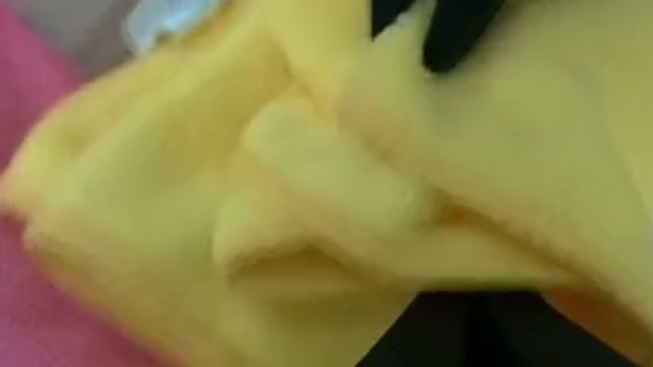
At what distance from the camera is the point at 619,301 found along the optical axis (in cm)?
8.3

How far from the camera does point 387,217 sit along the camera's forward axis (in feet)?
0.291

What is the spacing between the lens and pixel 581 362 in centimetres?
6.4

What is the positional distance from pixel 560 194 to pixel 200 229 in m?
0.059

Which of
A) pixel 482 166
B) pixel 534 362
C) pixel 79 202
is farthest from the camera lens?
pixel 79 202

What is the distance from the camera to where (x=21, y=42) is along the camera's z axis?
0.467ft

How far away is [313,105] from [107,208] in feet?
0.124

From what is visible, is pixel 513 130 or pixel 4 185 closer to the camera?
pixel 513 130

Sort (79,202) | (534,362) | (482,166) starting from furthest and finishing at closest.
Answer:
(79,202), (482,166), (534,362)

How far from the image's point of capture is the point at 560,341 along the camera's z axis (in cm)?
7.0

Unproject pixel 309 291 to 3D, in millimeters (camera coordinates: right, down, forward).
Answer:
(-2, 17, 100)

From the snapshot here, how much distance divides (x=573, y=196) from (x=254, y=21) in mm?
64

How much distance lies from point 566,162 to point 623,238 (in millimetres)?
14

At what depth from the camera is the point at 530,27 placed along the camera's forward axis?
96mm

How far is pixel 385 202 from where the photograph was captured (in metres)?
0.089

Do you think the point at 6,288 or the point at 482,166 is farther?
the point at 6,288

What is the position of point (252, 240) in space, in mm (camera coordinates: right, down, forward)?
(-11, 9, 99)

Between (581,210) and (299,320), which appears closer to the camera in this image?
(581,210)

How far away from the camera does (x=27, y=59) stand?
0.140m

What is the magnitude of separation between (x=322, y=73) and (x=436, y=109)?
21 millimetres

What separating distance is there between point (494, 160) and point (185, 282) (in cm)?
5.5

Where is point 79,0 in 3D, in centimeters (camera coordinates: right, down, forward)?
(-5.9, -4.4, 15.7)

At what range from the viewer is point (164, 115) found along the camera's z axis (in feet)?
0.363
